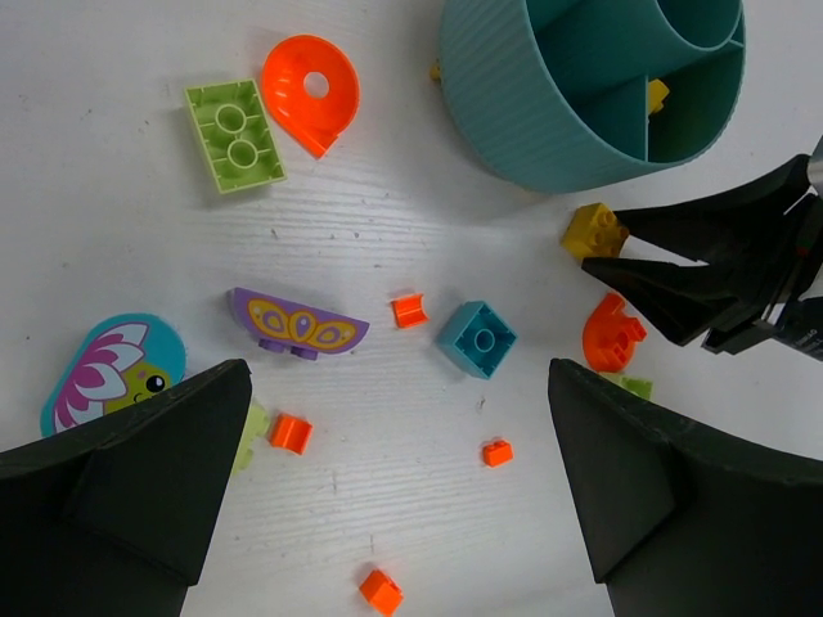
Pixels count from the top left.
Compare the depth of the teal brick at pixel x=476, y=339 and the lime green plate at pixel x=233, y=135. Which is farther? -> The teal brick
